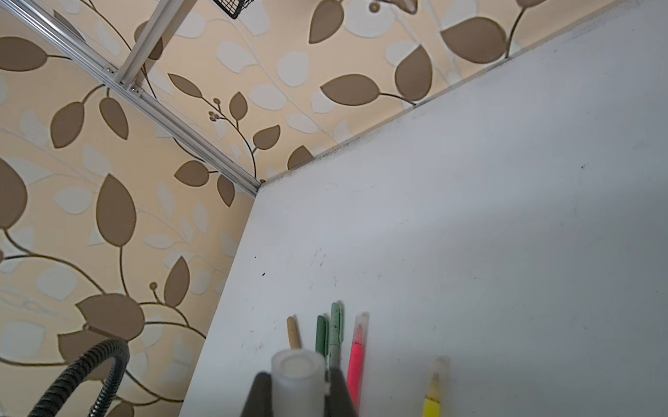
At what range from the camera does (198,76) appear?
26.98 inches

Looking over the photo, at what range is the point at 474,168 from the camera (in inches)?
18.50

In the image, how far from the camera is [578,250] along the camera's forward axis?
1.123 ft

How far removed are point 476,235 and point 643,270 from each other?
0.470ft

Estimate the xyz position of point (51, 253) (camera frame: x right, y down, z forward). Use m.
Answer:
(-0.538, 0.081, 0.565)

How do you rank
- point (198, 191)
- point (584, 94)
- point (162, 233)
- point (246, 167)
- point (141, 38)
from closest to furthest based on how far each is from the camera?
point (584, 94) → point (141, 38) → point (162, 233) → point (198, 191) → point (246, 167)

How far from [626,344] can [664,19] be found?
35.0 centimetres

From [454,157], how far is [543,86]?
0.133 m

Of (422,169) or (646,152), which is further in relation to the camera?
(422,169)

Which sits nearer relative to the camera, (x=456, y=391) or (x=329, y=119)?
(x=456, y=391)

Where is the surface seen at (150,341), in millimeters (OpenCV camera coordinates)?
(-397, 270, 670)

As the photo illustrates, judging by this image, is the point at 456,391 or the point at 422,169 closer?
the point at 456,391

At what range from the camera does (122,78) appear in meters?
0.698

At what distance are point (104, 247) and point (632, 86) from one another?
860 mm

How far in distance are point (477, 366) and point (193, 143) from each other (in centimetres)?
77.3

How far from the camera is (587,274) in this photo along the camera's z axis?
0.328 metres

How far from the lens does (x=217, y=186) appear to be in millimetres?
887

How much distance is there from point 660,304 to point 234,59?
673 mm

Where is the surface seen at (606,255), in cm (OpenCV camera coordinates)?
(24.1, 3.9, 32.6)

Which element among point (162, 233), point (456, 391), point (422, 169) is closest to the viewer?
point (456, 391)

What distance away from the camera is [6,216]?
52.6 centimetres

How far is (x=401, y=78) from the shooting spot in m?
0.621

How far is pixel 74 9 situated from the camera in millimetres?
610
